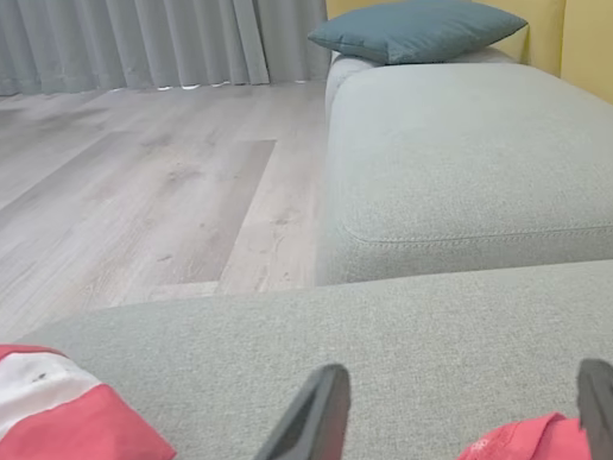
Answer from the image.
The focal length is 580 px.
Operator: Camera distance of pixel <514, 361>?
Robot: 12.2 in
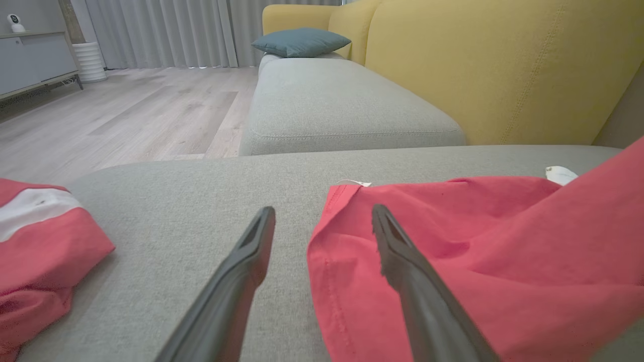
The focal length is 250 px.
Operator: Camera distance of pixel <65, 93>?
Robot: 81.7 in
